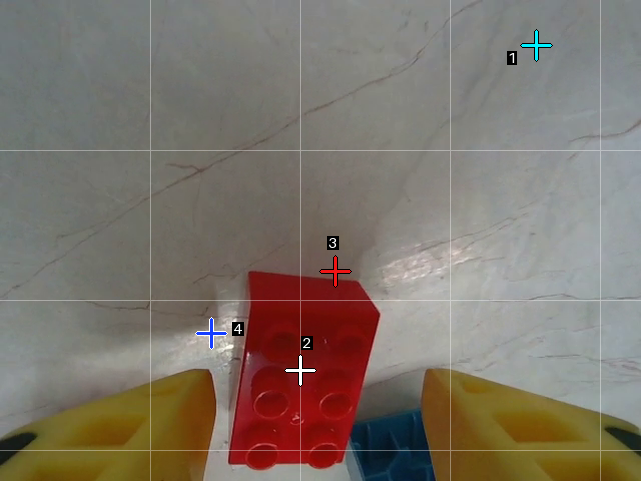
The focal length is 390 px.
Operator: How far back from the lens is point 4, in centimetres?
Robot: roughly 11.0 centimeters
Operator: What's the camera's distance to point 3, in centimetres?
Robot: roughly 11.1 centimeters
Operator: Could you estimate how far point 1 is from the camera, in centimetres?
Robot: roughly 10.1 centimeters
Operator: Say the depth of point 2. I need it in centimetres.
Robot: roughly 9.6 centimeters
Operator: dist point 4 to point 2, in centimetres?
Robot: roughly 3.0 centimeters
